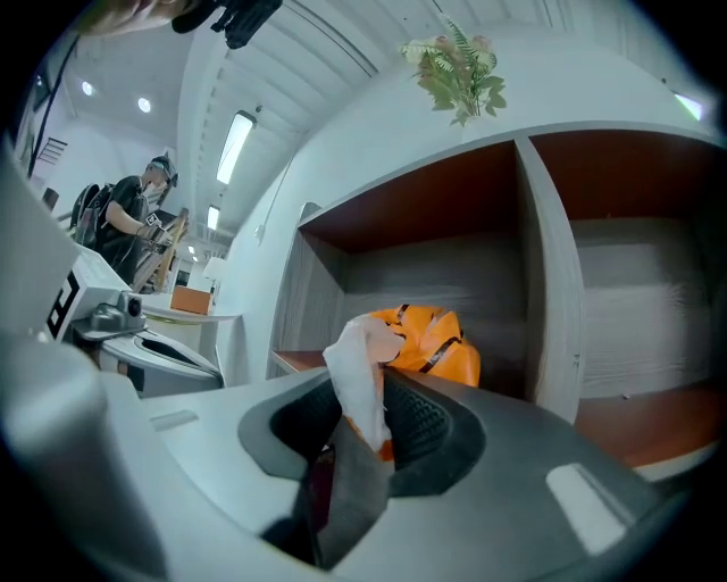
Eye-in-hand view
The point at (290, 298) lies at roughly 26.3 centimeters from the camera.
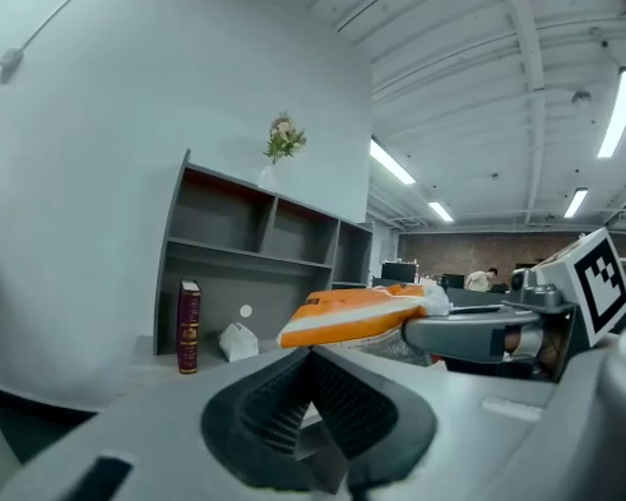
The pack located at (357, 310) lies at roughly 16.7 centimeters from the camera.
